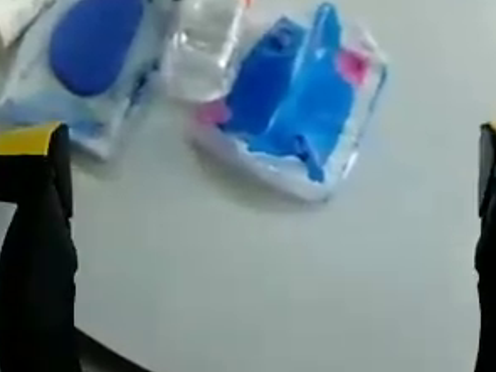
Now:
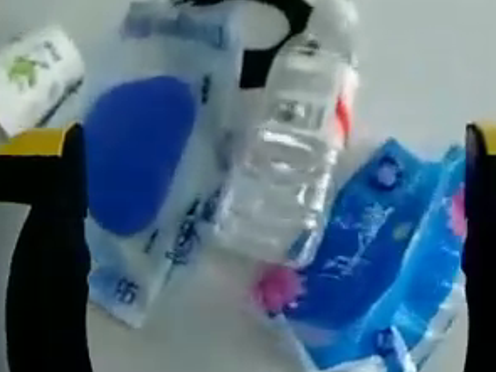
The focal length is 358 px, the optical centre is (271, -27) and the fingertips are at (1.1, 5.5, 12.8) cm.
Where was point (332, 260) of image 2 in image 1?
[245, 89]
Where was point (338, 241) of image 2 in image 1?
[249, 77]
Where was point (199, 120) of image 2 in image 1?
[146, 13]
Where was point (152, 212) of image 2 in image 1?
[112, 77]
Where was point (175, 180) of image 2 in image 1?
[129, 54]
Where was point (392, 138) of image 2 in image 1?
[285, 16]
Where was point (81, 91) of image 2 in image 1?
[55, 7]
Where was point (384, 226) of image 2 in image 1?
[281, 64]
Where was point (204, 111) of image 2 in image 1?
[149, 8]
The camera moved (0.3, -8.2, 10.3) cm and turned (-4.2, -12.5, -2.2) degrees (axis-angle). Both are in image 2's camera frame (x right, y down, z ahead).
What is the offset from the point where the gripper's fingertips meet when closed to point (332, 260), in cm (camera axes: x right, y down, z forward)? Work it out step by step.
Same point in image 1: (245, 89)
Lens distortion: too large to triangulate
Depth ≈ 13.6 cm
Right of the camera ≈ 3.1 cm
Down from the camera ≈ 14.5 cm
From the fingertips = (right, down, depth) - fingertips = (3.1, 14.5, 13.6) - (1.1, 5.5, 12.8) = (2.0, 9.0, 0.8) cm
Between the fingers? no
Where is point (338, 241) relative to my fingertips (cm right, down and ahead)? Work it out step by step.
Same point in image 1: (249, 77)
Lens distortion: too large to triangulate
Depth ≈ 14.5 cm
Right of the camera ≈ 3.5 cm
Down from the camera ≈ 14.0 cm
From the fingertips = (right, down, depth) - fingertips = (3.5, 14.0, 14.5) - (1.1, 5.5, 12.8) = (2.4, 8.5, 1.7) cm
Between the fingers? no
